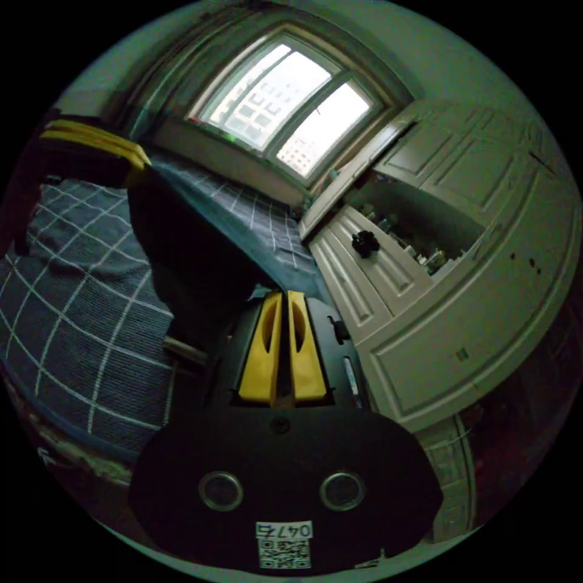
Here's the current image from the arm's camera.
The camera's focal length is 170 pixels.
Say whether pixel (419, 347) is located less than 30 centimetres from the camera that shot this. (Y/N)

N.

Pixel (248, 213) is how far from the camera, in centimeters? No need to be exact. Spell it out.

One hundred forty centimetres.

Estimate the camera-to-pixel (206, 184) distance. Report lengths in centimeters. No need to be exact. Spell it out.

One hundred twenty-five centimetres.

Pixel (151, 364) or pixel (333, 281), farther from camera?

Pixel (333, 281).

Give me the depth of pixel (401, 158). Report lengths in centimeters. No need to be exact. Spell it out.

Ninety-five centimetres.

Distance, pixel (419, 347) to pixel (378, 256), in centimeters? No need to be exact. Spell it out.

Fifty-seven centimetres.

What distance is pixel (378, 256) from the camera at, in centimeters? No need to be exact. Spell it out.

Ninety-five centimetres.

